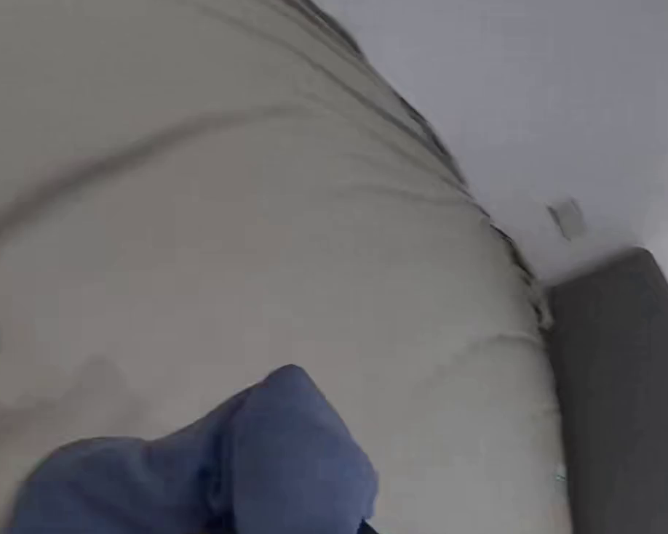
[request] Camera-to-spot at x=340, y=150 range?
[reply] The camera is 655mm from the spot at x=340, y=150.
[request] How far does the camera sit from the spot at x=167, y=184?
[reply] Looks like 347mm.
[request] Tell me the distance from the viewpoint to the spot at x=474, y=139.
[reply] Around 1245mm.
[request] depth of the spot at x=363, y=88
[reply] Looks like 942mm.
